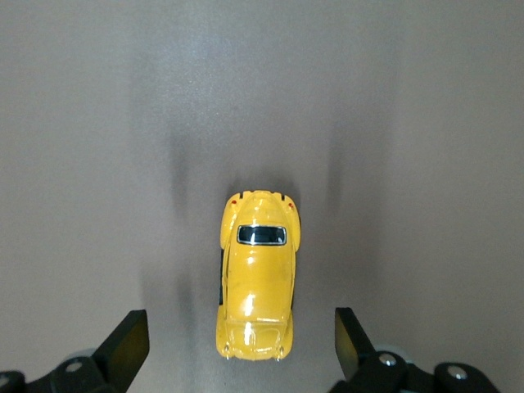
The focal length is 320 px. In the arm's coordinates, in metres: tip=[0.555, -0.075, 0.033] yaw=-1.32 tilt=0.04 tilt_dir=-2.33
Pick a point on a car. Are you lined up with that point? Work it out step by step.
Car: pixel (255, 274)
Going straight down, the gripper lands at: (244, 297)
Error right in the picture: about 0.007 m
Error up in the picture: about 0.013 m
Picture right, in the arm's axes = (cos(yaw), sin(yaw)) = (cos(-1.32), sin(-1.32)) = (0.248, -0.969)
Picture up, in the arm's axes = (-sin(yaw), cos(yaw)) = (0.969, 0.248)
Move = error right * picture right + error up * picture up = 0.007 * (0.248, -0.969) + 0.013 * (0.969, 0.248) = (0.014, -0.004) m
New position = tip + move = (0.555, -0.075) + (0.014, -0.004) = (0.569, -0.079) m
Distance to move = sqrt(0.014^2 + (-0.004)^2) = 0.015 m
Lined up (within 0.02 m)? 0.015 < 0.02, so yes
